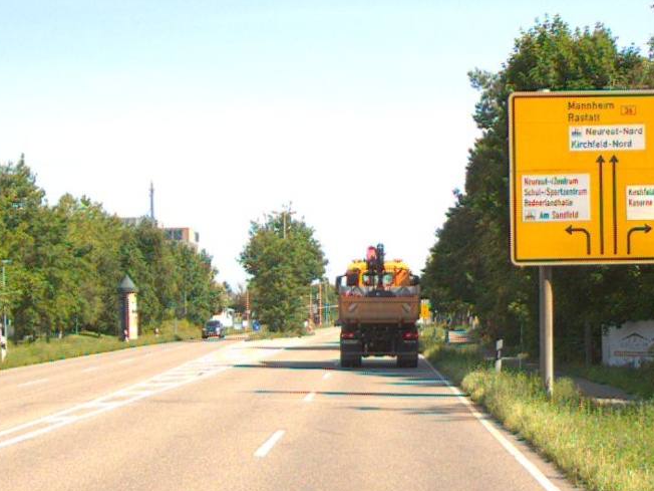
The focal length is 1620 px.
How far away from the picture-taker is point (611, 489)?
13330 mm

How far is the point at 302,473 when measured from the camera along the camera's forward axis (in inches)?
620

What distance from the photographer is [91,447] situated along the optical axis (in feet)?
63.1

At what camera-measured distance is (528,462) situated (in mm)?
17036

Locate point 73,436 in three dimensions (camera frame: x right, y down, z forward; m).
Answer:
(-3.26, 2.35, 21.05)

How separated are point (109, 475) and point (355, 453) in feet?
11.9

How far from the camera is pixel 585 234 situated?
104ft

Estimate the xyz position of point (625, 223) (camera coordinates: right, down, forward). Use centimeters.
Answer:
(585, -41, 3154)

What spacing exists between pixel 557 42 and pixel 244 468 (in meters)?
35.0

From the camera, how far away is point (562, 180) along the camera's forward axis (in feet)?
104

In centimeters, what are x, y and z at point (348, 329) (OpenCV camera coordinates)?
(67, 251, 5076)

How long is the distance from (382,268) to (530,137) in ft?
77.9

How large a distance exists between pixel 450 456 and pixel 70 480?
452 centimetres

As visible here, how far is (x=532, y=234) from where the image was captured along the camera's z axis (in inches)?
1246

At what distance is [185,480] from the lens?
15119 mm

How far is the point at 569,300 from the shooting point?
50316mm
